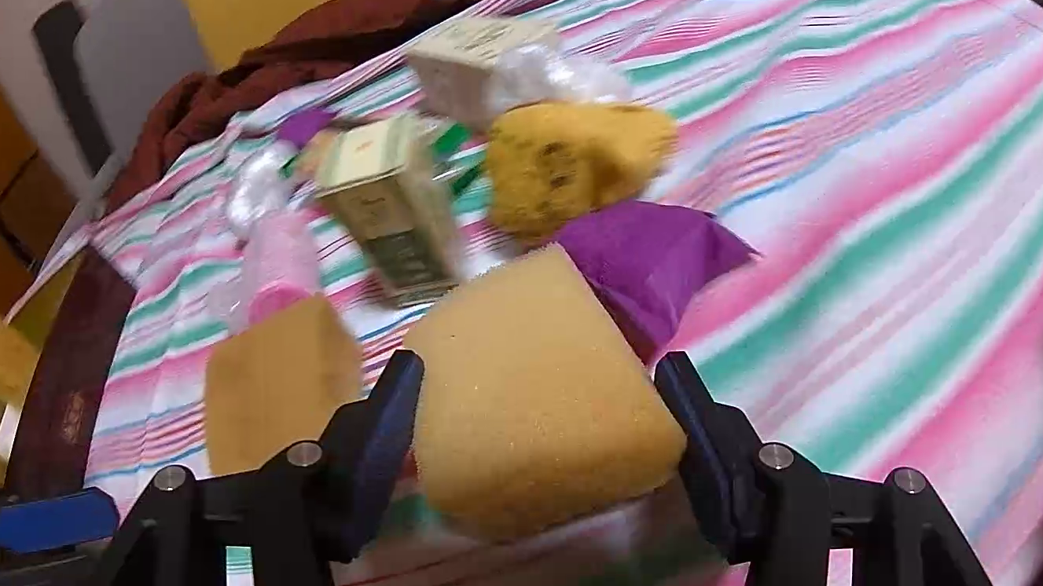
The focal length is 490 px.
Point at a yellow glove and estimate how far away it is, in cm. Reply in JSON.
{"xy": [556, 162], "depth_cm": 17.0}
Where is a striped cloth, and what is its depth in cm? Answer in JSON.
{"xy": [918, 144], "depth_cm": 17.3}
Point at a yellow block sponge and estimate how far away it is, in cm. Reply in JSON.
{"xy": [542, 424], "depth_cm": 9.0}
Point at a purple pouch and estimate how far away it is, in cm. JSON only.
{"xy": [643, 258], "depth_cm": 14.6}
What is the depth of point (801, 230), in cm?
16.3
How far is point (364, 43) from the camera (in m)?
0.493
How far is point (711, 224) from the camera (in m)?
0.157
